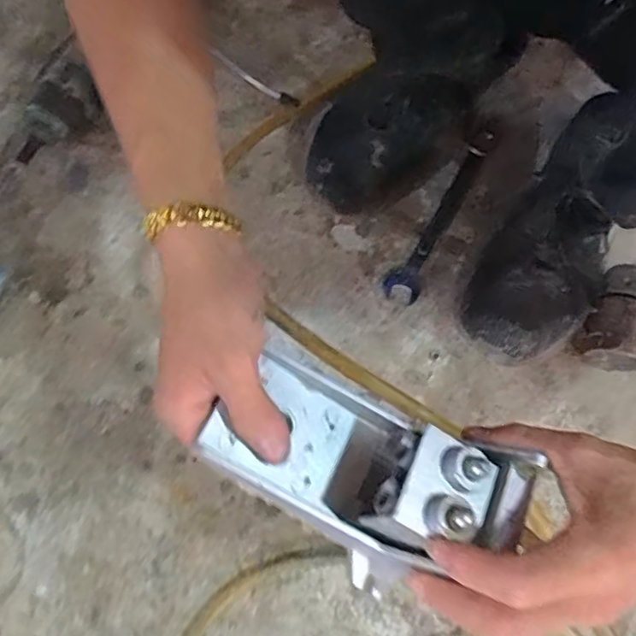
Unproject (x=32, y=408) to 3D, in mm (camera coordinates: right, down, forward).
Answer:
(-231, 73, 485)

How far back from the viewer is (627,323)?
48.0cm

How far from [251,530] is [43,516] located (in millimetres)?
162

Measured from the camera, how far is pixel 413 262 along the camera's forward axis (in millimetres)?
531

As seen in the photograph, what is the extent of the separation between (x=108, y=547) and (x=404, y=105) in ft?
1.392

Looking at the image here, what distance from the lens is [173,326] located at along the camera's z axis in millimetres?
295

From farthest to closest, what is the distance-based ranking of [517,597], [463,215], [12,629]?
[463,215] > [12,629] > [517,597]

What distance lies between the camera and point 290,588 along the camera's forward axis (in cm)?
45.6

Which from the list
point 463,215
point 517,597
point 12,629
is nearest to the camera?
point 517,597

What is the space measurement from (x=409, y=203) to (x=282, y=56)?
193mm

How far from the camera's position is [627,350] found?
0.473 metres

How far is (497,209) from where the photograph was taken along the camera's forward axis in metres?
0.553

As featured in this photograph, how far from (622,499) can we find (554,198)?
0.901 feet

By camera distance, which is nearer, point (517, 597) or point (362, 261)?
point (517, 597)

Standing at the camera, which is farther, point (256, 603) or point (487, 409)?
point (487, 409)

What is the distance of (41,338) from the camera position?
1.647 ft

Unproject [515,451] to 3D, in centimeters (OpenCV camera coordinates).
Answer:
(9.5, 6.5, 28.9)

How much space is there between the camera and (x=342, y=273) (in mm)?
528

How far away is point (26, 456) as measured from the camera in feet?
1.562

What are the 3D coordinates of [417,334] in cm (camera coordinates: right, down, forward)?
(8.6, 1.4, 51.5)

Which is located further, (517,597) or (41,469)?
(41,469)

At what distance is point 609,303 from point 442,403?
6.28 inches

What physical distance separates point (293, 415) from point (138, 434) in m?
0.214
